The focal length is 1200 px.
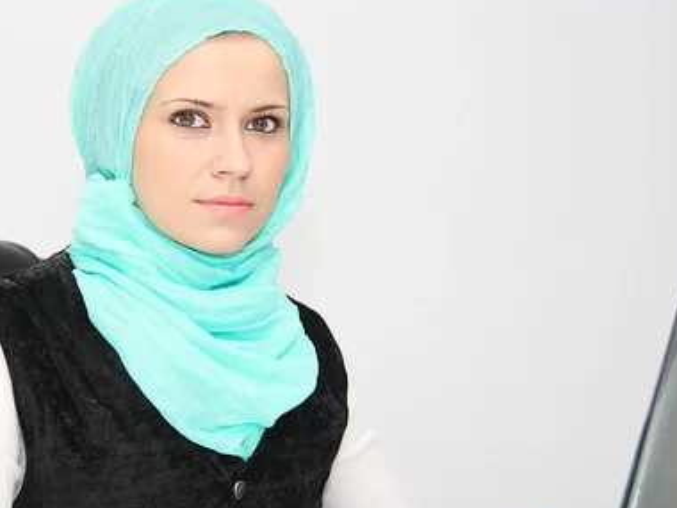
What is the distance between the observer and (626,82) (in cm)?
234

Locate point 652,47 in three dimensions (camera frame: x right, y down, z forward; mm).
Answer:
(616, -405, 2374)

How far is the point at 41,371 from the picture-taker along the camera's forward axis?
115 centimetres

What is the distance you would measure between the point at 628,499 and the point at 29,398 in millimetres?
668

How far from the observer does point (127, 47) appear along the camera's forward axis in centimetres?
121

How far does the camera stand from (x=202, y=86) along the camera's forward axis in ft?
3.88

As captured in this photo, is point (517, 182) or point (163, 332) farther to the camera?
point (517, 182)

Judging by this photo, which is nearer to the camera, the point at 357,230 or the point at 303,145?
the point at 303,145

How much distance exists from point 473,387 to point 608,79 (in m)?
0.65

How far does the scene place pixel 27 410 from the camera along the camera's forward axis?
113 centimetres

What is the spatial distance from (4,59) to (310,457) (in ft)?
2.59

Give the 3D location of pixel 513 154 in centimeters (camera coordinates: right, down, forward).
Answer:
(32, -18, 222)

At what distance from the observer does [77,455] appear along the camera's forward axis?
1.15 metres

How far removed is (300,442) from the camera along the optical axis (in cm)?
130

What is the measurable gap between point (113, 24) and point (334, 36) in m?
0.82

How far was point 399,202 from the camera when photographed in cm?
210

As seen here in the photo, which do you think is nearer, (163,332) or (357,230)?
(163,332)

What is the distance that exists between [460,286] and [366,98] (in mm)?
382

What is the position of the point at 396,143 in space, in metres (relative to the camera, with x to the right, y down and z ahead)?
(0.10, -0.19, 2.09)

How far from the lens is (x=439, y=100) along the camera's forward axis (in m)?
2.14

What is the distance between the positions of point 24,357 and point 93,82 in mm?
303
